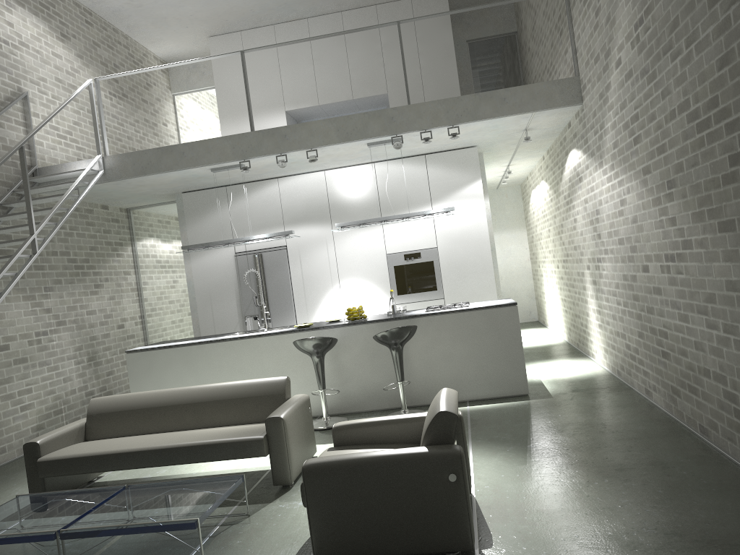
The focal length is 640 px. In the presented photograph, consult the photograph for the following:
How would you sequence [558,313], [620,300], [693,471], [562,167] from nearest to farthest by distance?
[693,471], [620,300], [562,167], [558,313]

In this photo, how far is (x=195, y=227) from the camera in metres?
9.13

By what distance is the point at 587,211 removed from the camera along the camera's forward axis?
24.3 ft

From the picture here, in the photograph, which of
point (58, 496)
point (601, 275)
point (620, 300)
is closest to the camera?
point (58, 496)

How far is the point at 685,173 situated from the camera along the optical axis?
421 cm

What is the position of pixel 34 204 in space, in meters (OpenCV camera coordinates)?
(-3.83, -0.83, 7.31)

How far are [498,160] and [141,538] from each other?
7.80 m

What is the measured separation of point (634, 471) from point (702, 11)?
2.78 m

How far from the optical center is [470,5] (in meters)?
11.4

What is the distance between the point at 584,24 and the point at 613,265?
2435mm

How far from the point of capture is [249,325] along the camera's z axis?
910 centimetres

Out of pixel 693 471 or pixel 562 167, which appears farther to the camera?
pixel 562 167

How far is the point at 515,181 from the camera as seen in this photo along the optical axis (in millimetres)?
13161

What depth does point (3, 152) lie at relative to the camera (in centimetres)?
734

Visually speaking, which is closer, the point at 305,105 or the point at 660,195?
the point at 660,195

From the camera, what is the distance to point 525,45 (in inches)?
415

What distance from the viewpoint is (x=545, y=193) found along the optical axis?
10556 millimetres

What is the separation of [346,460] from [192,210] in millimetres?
6613

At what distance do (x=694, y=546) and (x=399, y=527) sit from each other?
138 cm

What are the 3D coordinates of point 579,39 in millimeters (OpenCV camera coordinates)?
(2187, -2480, 6675)

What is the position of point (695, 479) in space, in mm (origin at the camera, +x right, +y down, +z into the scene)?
(1930, 1197, 3799)

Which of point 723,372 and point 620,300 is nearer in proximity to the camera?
point 723,372

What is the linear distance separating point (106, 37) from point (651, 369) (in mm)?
9162
